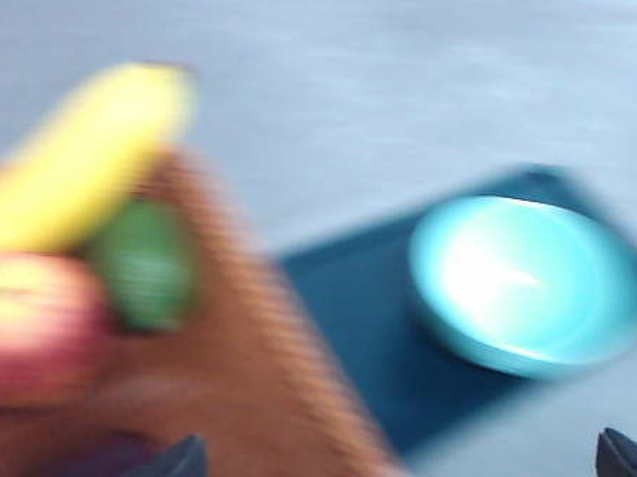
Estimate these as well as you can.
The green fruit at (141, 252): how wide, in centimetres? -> 4.6 centimetres
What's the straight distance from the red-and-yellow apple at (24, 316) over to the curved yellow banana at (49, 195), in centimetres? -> 7.2 centimetres
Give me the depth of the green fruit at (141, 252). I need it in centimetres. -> 33.1 centimetres
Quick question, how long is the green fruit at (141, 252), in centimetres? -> 6.7 centimetres
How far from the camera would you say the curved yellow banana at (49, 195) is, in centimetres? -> 32.3 centimetres
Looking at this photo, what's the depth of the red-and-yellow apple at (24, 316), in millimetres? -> 284 millimetres
